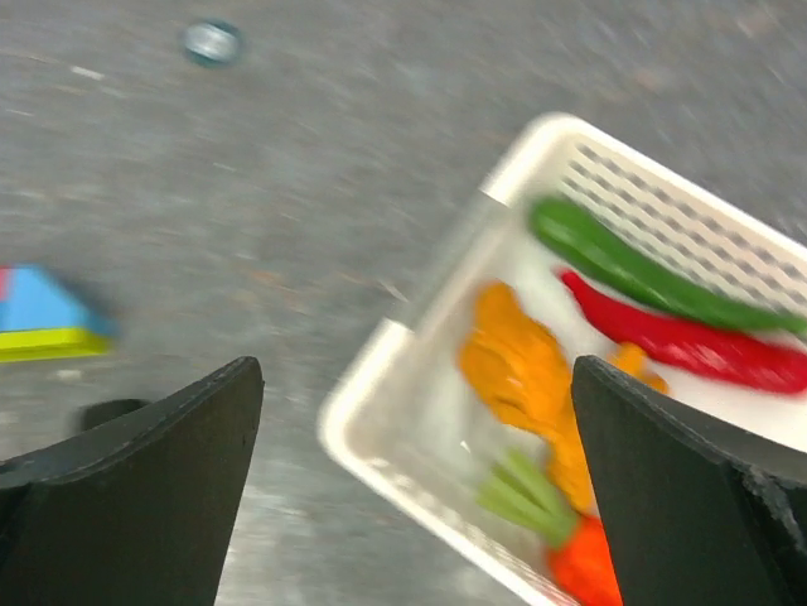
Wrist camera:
To start with the rightmost of the two items in the image, which should the arm pick up, the green pepper at pixel column 568, row 227 or the red chili at pixel column 726, row 356?
The red chili.
Should a gripper that must stay clear of the green pepper at pixel column 568, row 227 avoid moving left from the red chili at pixel column 726, row 356, as seen by the camera?
Yes.
Turn the image a quarter turn anticlockwise: which of the green pepper at pixel column 568, row 227 or the red chili at pixel column 726, row 356 is then nearer the left-hand edge?
The green pepper.
